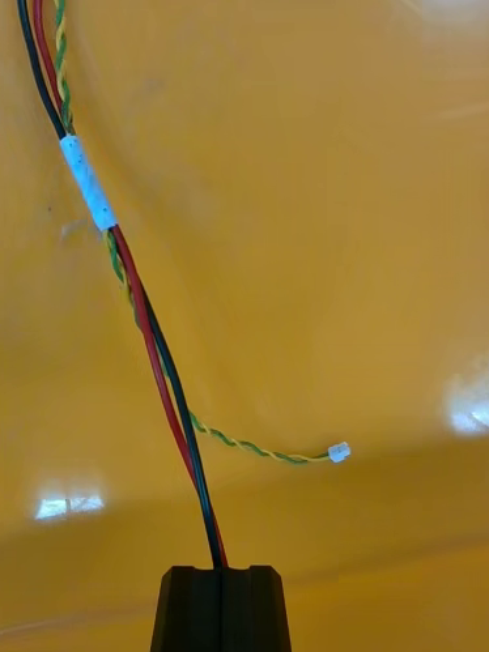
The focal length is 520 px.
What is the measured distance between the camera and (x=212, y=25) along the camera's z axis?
0.394ft

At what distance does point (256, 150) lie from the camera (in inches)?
5.10

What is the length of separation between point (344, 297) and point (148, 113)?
0.228ft

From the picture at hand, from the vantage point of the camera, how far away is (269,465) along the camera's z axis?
0.517 ft

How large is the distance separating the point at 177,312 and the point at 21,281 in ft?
0.138

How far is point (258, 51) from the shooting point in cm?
12.3

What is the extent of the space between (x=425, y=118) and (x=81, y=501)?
0.145m

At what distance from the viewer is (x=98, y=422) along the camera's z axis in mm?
149

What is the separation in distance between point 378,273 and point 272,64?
6.0 cm

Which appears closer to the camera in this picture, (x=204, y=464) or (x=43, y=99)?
(x=43, y=99)

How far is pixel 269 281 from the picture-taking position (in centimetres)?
14.0

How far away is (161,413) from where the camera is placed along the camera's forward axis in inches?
5.88

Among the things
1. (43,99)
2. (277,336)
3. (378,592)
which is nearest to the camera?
(43,99)

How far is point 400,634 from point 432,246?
11.6 centimetres

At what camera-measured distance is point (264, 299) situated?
0.142 m

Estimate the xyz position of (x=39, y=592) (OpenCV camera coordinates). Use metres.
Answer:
(-0.068, 0.088, 0.166)

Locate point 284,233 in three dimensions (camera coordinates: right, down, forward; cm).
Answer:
(1.0, -2.4, 13.6)

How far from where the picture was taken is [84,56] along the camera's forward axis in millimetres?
120

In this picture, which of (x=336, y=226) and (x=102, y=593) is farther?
(x=102, y=593)

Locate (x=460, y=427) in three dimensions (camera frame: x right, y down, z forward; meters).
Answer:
(0.066, 0.031, 0.159)

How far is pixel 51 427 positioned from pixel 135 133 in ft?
0.280

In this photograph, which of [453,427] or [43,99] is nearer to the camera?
[43,99]

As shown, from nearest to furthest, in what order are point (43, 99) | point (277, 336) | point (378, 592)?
1. point (43, 99)
2. point (277, 336)
3. point (378, 592)
